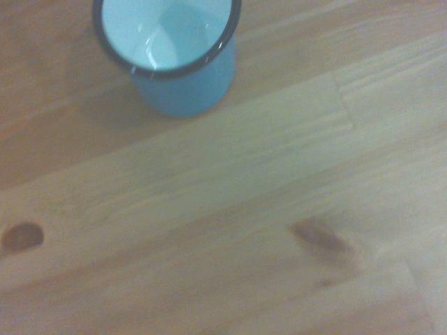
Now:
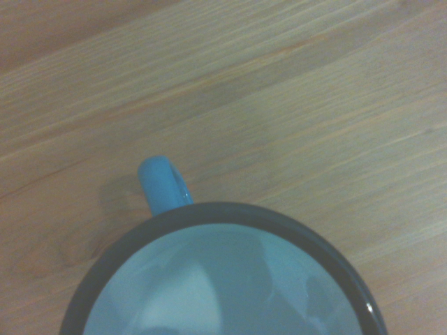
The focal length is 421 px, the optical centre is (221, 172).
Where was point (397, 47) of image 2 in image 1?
out of view
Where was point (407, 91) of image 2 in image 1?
out of view
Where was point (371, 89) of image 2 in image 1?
out of view
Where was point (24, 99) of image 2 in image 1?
out of view
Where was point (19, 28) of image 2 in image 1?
out of view
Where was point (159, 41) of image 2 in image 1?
out of view
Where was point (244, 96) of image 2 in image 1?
out of view
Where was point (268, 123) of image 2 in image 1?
out of view
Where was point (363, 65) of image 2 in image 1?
out of view
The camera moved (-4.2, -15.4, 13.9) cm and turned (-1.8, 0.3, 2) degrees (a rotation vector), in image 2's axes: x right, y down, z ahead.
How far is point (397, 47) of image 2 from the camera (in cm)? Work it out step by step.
Match in image 1: out of view, so can't triangulate
Estimated depth ≈ 20.9 cm
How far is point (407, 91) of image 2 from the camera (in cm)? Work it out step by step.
Match in image 1: out of view, so can't triangulate
Estimated depth ≈ 20.4 cm
